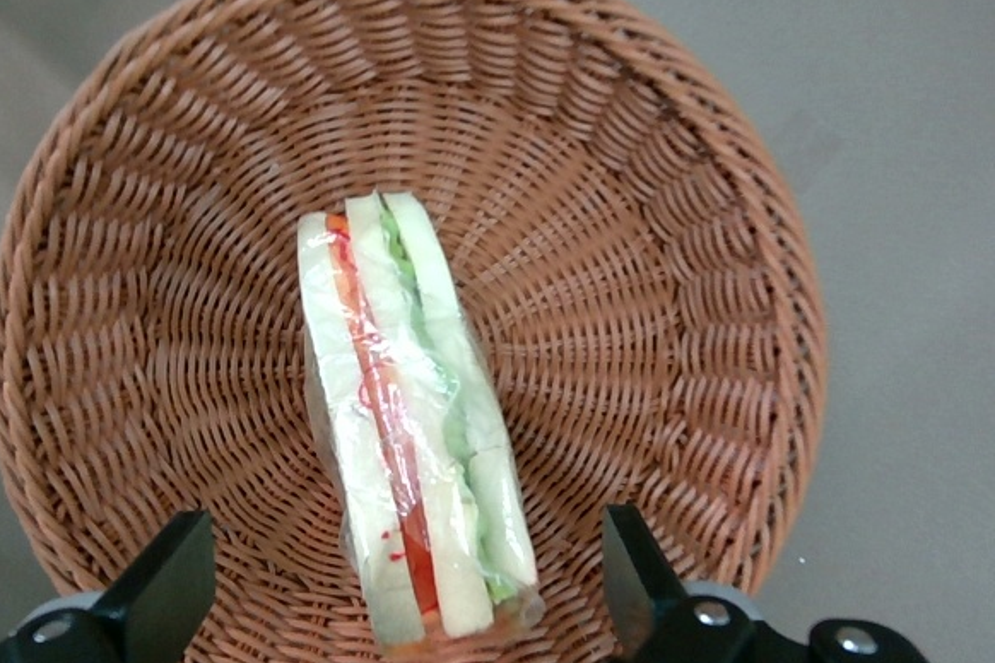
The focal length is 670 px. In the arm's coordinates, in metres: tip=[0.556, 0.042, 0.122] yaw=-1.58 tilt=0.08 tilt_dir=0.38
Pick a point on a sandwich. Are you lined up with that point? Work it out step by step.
Sandwich: at (409, 438)
Going straight down, the gripper lands at: (411, 456)
Offset right in the picture ~ -0.001 m
Offset up in the picture ~ 0.003 m
Picture right, in the arm's axes = (cos(yaw), sin(yaw)) = (cos(-1.58), sin(-1.58)) = (-0.009, -1.000)
Picture up, in the arm's axes = (-sin(yaw), cos(yaw)) = (1.000, -0.009)
Move = offset right * picture right + offset up * picture up = -0.001 * (-0.009, -1.000) + 0.003 * (1.000, -0.009) = (0.003, 0.001) m
New position = tip + move = (0.556, 0.042) + (0.003, 0.001) = (0.559, 0.043) m
Distance to move = sqrt(0.003**2 + 0.001**2) = 0.003 m
Lined up (within 0.02 m)? 0.003 < 0.02, so yes
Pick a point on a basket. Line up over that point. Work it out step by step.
Basket: at (125, 284)
Going straight down, the gripper lands at: (411, 456)
Offset right in the picture ~ -0.123 m
Offset up in the picture ~ 0.039 m
Picture right, in the arm's axes = (cos(yaw), sin(yaw)) = (cos(-1.58), sin(-1.58)) = (-0.009, -1.000)
Picture up, in the arm's axes = (-sin(yaw), cos(yaw)) = (1.000, -0.009)
Move = offset right * picture right + offset up * picture up = -0.123 * (-0.009, -1.000) + 0.039 * (1.000, -0.009) = (0.040, 0.123) m
New position = tip + move = (0.556, 0.042) + (0.040, 0.123) = (0.596, 0.165) m
Distance to move = sqrt(0.040**2 + 0.123**2) = 0.129 m
Lined up before moving (within 0.02 m)? 0.129 >= 0.02, so no
